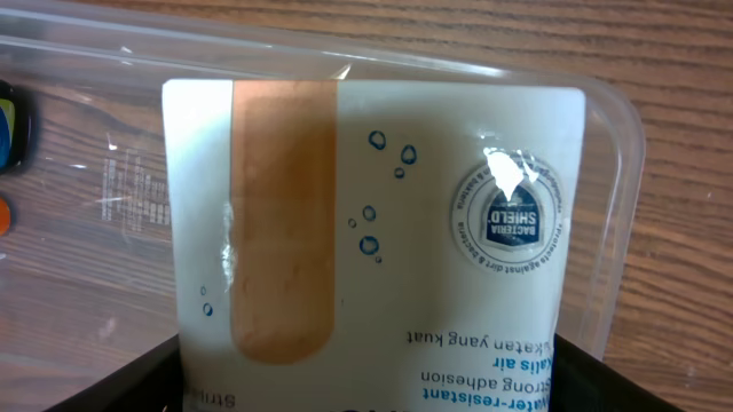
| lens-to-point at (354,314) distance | 0.068 meters |
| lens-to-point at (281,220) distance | 0.068 meters |
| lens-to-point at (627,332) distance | 0.202 meters |
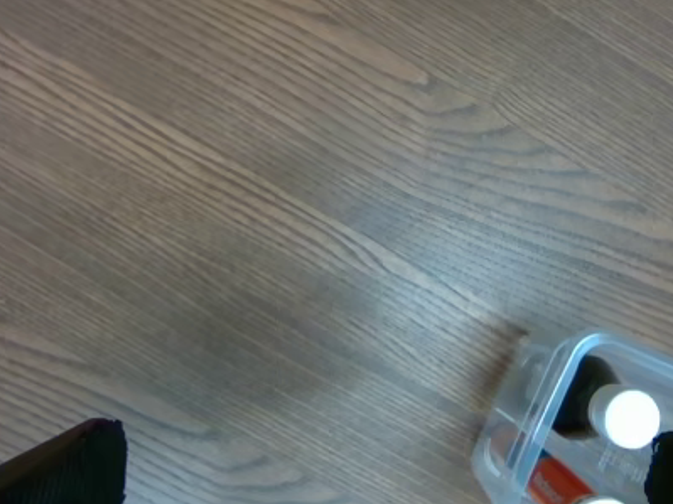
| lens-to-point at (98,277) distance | 0.374 meters |
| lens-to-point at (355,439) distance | 0.374 meters |
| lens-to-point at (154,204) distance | 0.376 meters |
